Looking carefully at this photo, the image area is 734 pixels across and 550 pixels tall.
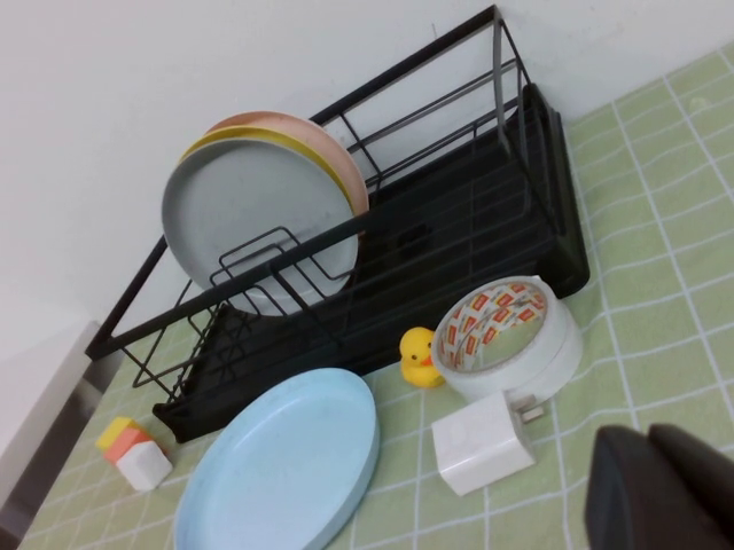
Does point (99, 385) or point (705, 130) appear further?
point (99, 385)

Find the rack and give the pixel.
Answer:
(459,195)

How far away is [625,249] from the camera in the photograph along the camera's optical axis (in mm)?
517

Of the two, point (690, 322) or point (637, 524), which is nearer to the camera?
point (637, 524)

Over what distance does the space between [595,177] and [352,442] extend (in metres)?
0.31

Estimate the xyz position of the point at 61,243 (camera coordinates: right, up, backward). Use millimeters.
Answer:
(-391, 60, -904)

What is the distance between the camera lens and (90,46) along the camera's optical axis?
730mm

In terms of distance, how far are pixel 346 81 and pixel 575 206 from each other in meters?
0.28

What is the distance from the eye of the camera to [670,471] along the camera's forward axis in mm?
97

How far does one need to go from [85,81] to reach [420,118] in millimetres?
362

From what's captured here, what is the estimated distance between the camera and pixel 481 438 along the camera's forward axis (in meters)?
0.42

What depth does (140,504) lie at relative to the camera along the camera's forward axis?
0.60 m

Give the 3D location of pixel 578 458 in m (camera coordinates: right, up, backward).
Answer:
(0.122, -0.096, -0.398)

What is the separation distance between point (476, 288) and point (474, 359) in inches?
2.10

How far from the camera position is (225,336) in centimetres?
72.4

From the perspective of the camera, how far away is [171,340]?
81.1 centimetres

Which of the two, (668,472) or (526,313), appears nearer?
(668,472)

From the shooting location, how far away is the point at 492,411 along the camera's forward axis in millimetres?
431
